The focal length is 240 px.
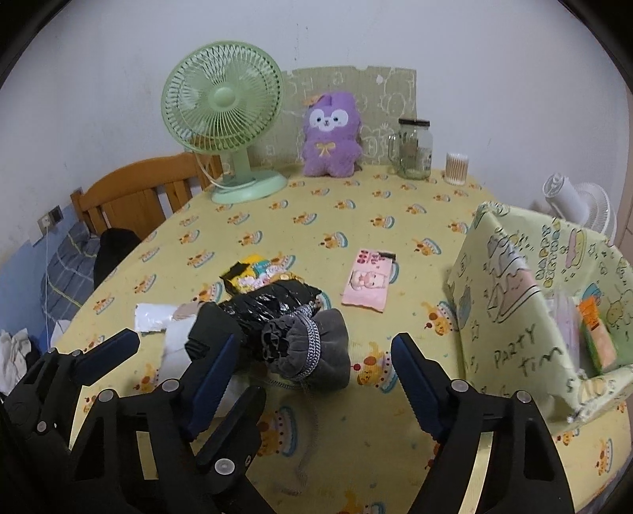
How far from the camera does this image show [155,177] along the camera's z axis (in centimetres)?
66.1

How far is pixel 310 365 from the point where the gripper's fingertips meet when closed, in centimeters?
1.7

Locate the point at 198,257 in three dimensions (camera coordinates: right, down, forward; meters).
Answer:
(-0.161, -0.021, 0.312)

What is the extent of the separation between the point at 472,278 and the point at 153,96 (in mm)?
921

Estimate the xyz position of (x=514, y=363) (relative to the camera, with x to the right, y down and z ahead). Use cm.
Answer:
(9.5, 4.3, 8.1)

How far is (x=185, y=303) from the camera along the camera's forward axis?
22.1 cm

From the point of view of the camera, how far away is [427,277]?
238 mm

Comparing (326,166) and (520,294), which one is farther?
(326,166)

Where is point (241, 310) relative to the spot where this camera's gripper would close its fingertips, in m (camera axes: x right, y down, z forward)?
(-0.049, -0.012, 0.026)

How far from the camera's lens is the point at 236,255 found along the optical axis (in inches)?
12.00

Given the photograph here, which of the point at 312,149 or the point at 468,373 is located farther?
the point at 312,149

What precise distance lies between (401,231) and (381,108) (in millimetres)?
405

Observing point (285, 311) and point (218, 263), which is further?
point (218, 263)

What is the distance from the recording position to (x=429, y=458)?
0.349 ft

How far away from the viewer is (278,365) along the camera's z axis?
0.433ft

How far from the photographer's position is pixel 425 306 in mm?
208

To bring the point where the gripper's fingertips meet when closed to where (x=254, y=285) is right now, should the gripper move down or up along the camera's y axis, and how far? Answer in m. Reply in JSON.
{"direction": "up", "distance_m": 0.024}

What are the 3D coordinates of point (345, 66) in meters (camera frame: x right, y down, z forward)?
(0.078, -0.511, 0.440)

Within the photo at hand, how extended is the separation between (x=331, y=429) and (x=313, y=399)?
0.026 m

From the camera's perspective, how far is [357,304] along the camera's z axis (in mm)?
212

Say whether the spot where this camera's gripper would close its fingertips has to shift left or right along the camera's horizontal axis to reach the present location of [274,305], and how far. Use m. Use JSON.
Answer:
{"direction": "left", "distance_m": 0.029}

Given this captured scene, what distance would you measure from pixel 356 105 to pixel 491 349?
0.613m

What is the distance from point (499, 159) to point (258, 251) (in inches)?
27.70

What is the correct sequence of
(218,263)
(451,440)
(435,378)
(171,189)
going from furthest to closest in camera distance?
(171,189) → (218,263) → (435,378) → (451,440)

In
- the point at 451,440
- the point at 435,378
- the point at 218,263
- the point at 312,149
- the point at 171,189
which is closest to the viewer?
the point at 451,440

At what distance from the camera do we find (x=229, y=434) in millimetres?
73

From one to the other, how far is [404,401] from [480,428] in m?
0.106
